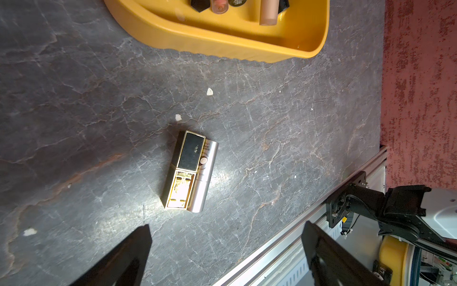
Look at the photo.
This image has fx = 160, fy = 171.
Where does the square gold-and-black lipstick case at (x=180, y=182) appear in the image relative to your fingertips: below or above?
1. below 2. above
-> 2. above
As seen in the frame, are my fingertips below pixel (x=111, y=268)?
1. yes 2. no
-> 2. no
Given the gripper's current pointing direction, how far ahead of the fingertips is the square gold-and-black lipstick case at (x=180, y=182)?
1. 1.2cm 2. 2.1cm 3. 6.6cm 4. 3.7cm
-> 3. 6.6cm
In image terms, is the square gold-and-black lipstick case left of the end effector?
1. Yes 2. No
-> 1. Yes
